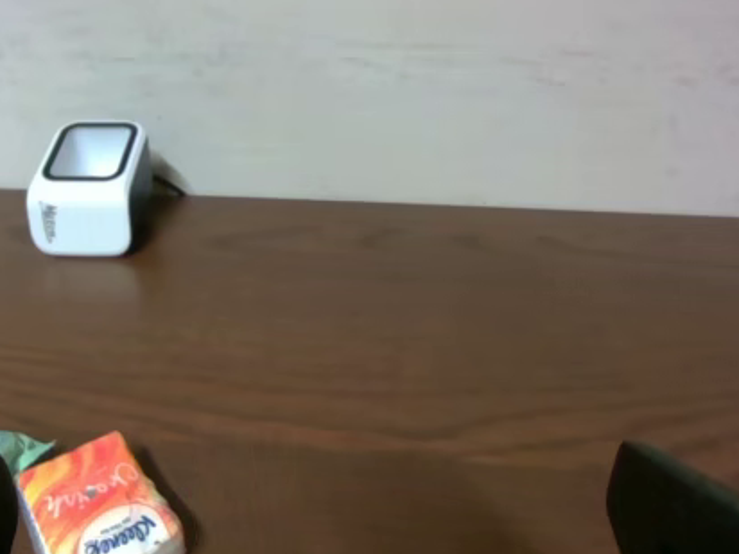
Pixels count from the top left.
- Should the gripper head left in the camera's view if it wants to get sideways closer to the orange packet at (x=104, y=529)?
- Yes
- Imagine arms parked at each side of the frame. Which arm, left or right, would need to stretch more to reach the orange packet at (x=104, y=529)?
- Right
